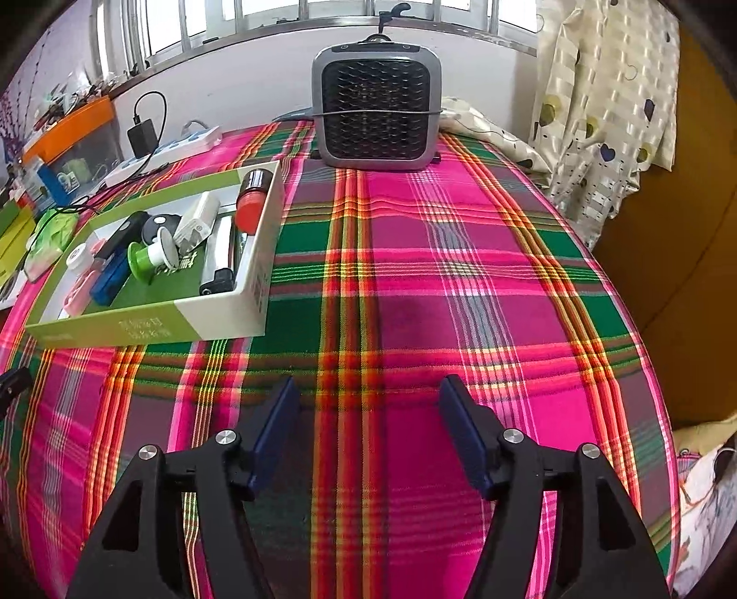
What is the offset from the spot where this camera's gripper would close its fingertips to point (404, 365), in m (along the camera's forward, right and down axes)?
(0.001, 0.016, -0.010)

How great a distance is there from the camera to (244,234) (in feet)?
0.630

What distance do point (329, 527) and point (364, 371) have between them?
7.2cm

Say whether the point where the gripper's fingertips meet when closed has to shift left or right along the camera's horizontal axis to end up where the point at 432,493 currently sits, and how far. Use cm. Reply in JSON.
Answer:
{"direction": "right", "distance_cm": 2.5}

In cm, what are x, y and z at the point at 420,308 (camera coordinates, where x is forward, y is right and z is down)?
(15.1, 2.9, -0.1)

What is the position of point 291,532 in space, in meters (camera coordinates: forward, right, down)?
(0.084, -0.030, 0.088)

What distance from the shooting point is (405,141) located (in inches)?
8.73

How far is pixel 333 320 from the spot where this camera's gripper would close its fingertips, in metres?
0.040

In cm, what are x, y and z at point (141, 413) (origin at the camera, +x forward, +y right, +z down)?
(10.9, -12.2, 5.6)

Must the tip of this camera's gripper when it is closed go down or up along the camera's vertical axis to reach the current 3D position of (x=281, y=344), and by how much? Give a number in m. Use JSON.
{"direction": "up", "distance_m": 0.019}

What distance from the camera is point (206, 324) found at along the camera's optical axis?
12.6 centimetres

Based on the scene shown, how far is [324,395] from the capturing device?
0.122 metres

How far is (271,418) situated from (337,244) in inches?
5.04

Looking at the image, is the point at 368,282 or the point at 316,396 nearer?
the point at 316,396

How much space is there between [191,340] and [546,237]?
0.871 feet

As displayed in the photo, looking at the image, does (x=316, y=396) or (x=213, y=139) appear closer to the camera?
(x=316, y=396)

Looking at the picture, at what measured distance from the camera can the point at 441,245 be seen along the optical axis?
0.185 metres

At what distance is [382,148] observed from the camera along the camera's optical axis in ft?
0.750

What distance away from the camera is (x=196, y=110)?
1.467ft

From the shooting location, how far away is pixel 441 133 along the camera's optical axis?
0.360 metres

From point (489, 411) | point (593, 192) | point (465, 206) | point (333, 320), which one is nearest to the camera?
point (489, 411)

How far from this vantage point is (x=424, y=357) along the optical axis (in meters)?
0.133

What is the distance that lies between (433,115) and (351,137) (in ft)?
0.253

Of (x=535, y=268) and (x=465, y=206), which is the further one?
(x=465, y=206)

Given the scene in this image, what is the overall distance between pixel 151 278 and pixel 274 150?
0.235 meters

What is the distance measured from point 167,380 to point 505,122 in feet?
2.561

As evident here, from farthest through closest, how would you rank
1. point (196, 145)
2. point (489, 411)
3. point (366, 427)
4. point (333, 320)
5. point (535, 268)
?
point (196, 145), point (535, 268), point (333, 320), point (366, 427), point (489, 411)
